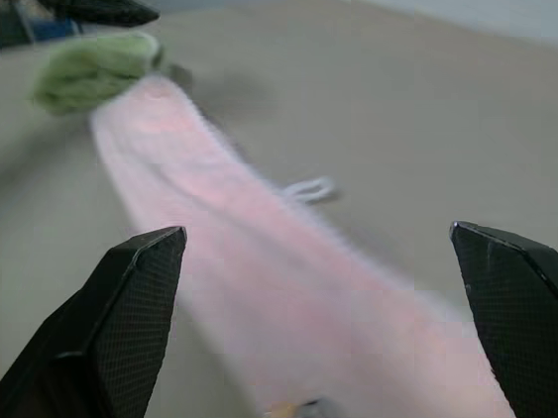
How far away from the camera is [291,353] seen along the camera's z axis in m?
0.212

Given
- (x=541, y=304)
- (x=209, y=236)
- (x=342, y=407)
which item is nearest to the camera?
(x=541, y=304)

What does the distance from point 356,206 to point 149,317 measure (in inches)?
9.32

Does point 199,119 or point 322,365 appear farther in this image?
point 199,119

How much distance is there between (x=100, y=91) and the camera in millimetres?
472

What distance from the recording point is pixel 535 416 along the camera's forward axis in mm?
68

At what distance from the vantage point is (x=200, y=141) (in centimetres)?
38.8

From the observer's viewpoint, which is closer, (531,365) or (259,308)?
(531,365)

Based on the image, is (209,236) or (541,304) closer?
(541,304)

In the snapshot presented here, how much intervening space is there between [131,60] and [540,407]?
51.5 cm

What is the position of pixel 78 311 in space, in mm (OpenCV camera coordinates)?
(-32, 16, 62)

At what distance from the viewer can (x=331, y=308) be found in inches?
9.02

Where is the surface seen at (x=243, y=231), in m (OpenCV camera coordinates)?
(-0.026, 0.016, 0.286)

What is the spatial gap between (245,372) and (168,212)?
6.07 inches

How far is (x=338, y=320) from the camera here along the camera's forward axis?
0.729ft

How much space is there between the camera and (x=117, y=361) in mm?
63

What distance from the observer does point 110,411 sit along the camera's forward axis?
2.40 inches

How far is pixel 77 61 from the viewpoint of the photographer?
0.453 meters

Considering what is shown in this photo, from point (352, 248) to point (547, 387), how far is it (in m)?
0.195

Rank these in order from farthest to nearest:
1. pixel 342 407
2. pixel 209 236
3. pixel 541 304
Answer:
pixel 209 236 → pixel 342 407 → pixel 541 304

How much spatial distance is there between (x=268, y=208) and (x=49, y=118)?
0.353 m

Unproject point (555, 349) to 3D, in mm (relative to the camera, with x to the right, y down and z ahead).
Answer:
(45, 23, 63)

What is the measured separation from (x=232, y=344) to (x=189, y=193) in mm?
146
